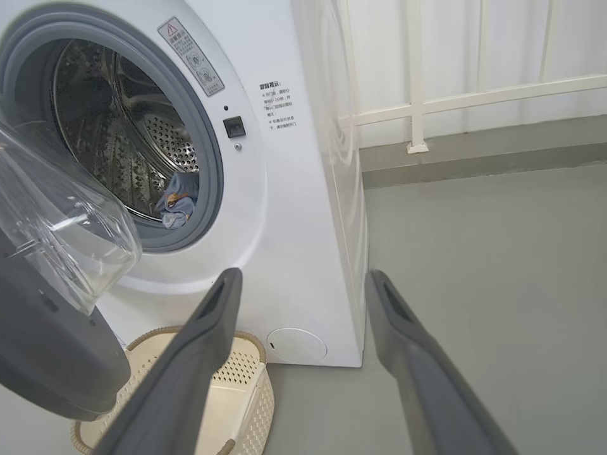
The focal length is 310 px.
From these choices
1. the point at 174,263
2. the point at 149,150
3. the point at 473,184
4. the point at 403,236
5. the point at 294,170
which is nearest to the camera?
the point at 294,170

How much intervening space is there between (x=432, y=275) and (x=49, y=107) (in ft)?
2.453

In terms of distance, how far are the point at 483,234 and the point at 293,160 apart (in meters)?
0.611

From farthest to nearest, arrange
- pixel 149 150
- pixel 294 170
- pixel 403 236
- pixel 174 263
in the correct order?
pixel 403 236
pixel 149 150
pixel 174 263
pixel 294 170

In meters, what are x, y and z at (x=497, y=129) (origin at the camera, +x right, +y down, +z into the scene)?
(0.669, -0.339, 1.058)

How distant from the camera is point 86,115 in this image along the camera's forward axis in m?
0.556

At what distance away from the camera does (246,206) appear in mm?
392

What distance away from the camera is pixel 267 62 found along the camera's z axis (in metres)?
0.280

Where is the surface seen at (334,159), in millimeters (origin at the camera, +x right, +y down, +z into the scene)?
(39, -85, 383)

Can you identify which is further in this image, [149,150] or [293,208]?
[149,150]

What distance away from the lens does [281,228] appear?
14.92 inches

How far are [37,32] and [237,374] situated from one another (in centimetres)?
53.5

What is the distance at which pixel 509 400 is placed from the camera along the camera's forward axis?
43.0cm

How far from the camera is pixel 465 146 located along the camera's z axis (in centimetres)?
100.7

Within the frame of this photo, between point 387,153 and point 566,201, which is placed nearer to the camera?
point 566,201

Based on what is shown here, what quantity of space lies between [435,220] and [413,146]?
0.327 metres

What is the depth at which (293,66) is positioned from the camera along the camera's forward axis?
27.8cm

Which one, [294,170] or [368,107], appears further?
[368,107]

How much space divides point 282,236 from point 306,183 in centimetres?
8.0

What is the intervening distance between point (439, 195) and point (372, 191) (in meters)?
0.219

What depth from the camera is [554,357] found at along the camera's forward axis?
46.4 centimetres

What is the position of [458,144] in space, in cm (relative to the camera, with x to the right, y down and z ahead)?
(52.1, -27.9, 103.6)

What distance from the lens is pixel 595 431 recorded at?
37.2 centimetres
